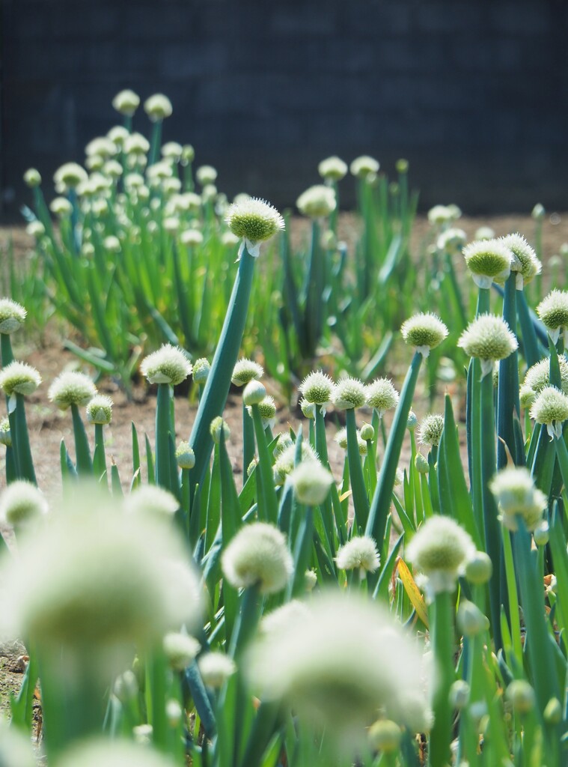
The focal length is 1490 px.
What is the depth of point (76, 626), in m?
0.695
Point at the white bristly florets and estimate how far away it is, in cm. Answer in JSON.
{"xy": [440, 553], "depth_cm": 94.4}
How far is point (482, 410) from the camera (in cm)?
119.7
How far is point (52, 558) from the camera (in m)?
0.711
